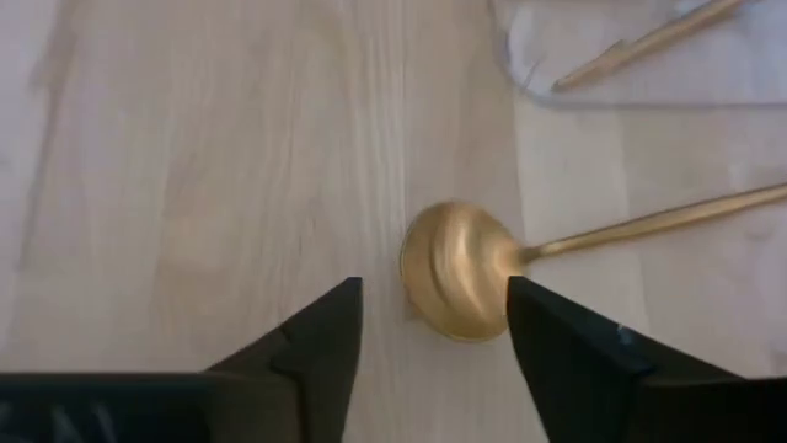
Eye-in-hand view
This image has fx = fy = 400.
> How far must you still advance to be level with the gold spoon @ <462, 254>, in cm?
2.6
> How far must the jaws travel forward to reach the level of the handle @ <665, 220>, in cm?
5.8
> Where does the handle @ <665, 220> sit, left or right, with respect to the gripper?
right
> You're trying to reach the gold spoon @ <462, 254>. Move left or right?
right
